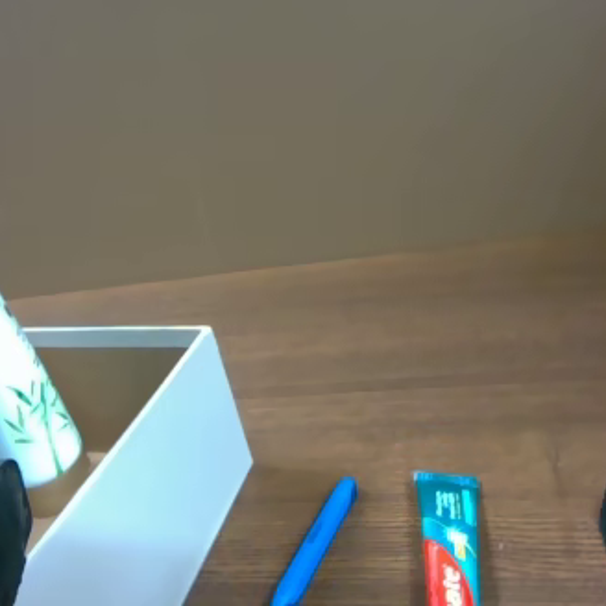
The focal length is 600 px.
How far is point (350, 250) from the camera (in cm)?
63.1
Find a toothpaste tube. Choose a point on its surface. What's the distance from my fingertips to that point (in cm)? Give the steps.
Where the fingertips would meet: at (329, 491), depth: about 9.5 cm
Toothpaste tube: at (449, 492), depth: about 31.7 cm
Forward = object depth - fingertip depth = 31.7 - 9.5 = 22.2 cm
Right of the fingertips: about 6.3 cm
Down from the fingertips: about 8.3 cm
Straight-line distance = sqrt(forward^2 + right^2 + down^2) = sqrt(22.2^2 + 6.3^2 + 8.3^2) = 24.5 cm
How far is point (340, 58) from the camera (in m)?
0.540
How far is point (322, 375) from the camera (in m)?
0.450
